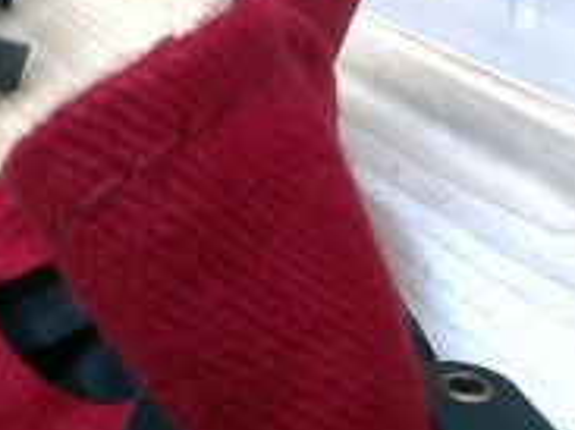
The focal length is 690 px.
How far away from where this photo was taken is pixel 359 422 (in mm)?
65

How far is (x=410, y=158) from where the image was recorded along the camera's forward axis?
0.24 m

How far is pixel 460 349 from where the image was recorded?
19.0 centimetres

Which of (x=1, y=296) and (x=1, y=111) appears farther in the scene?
(x=1, y=111)

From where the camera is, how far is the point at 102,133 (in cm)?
5.6

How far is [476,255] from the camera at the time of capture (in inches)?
8.16

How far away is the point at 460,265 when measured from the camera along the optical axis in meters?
0.21

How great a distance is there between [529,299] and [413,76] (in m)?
0.10

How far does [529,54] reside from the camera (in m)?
0.23

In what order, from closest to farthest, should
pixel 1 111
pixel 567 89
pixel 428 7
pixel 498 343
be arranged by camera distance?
1. pixel 498 343
2. pixel 567 89
3. pixel 428 7
4. pixel 1 111

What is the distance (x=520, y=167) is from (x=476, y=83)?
1.69 inches

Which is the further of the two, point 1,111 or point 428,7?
point 1,111

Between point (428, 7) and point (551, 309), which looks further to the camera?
point (428, 7)

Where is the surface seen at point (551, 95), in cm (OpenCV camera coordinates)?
(8.7, -3.9, 23.6)

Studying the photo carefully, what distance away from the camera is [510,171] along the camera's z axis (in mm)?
224

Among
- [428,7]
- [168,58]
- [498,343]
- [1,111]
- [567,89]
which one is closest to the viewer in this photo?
[168,58]

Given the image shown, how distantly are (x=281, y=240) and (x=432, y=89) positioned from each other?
0.20 metres

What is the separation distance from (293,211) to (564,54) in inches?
7.34

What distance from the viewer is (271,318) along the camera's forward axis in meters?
0.06

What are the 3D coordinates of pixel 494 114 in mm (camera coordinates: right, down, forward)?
(70, -34, 241)

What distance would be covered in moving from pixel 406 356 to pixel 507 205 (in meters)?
0.16

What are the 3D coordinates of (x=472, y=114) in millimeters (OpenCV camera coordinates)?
(63, -34, 243)
